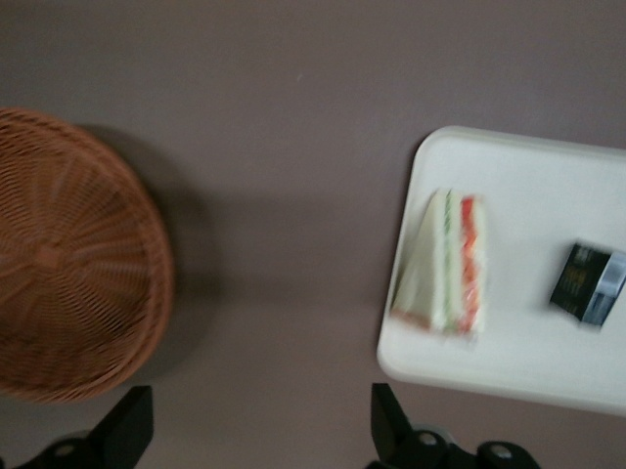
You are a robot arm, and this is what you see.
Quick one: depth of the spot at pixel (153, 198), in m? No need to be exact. approximately 0.40 m
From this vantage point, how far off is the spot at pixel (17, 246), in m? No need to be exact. approximately 0.40 m
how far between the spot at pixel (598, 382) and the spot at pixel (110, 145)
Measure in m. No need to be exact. approximately 0.58 m
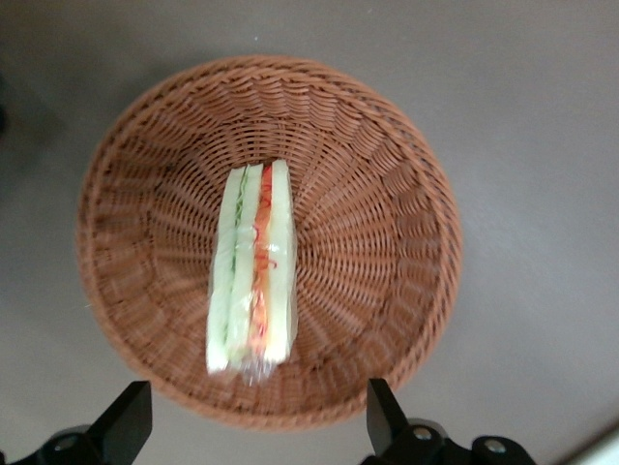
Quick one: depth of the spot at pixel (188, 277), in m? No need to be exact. approximately 0.32 m
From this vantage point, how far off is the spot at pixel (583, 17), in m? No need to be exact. approximately 0.28 m
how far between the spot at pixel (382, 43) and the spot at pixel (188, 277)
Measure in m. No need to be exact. approximately 0.25 m
